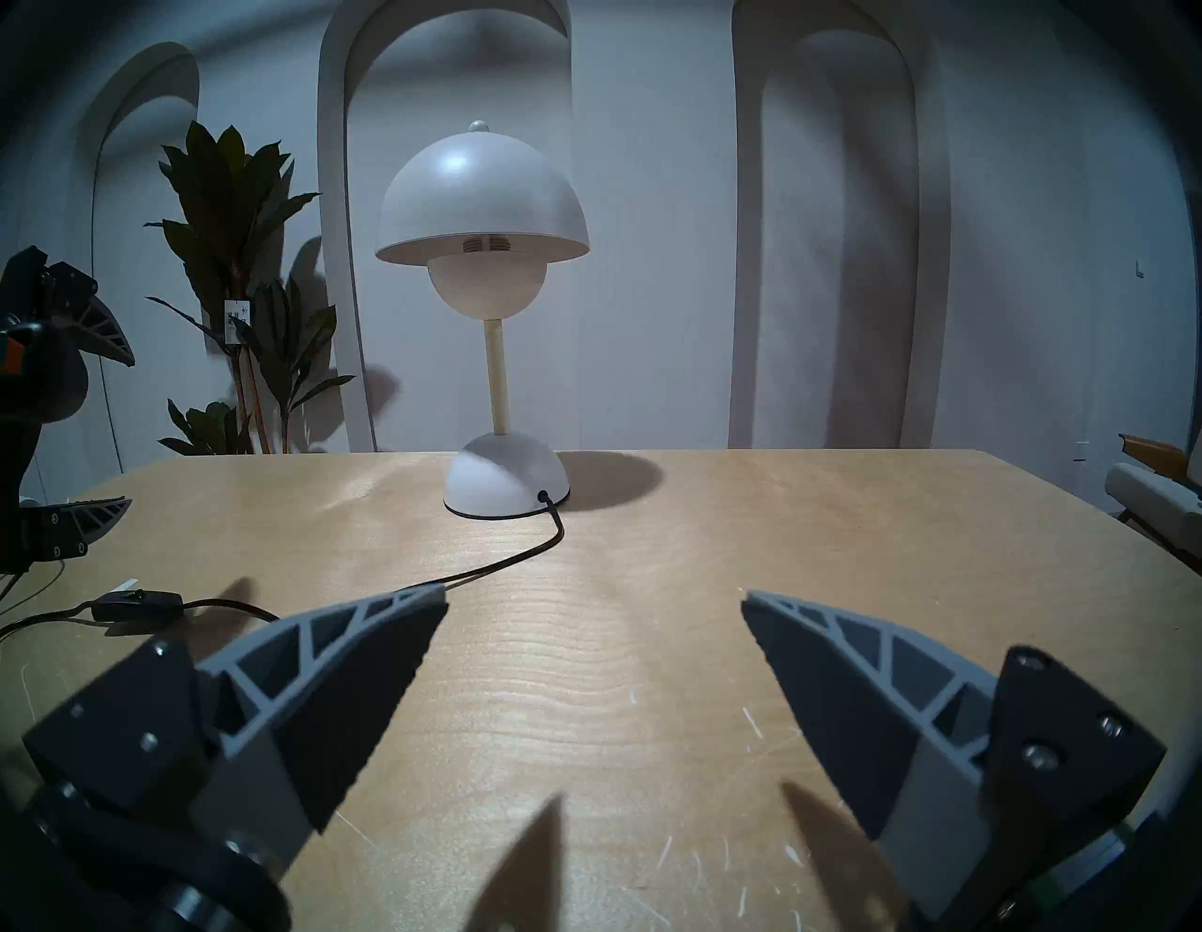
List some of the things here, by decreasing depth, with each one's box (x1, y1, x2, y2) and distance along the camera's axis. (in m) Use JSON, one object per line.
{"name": "green potted plant", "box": [235, 277, 354, 453], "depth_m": 1.319}
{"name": "green potted plant", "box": [159, 399, 254, 456], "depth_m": 1.201}
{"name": "green potted plant", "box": [146, 121, 317, 452], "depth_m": 1.026}
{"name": "white mushroom table lamp", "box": [376, 121, 589, 519], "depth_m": 0.293}

